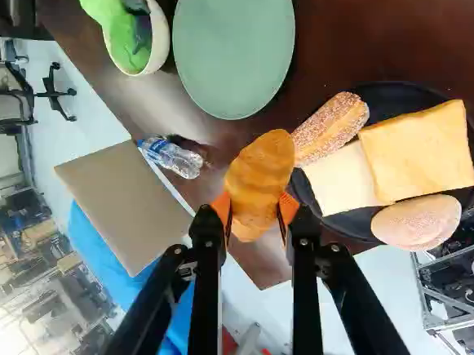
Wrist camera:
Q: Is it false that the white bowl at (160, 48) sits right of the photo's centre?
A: Yes
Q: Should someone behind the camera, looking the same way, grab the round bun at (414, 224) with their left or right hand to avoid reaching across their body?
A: Right
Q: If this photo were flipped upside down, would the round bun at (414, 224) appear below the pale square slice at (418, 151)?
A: No
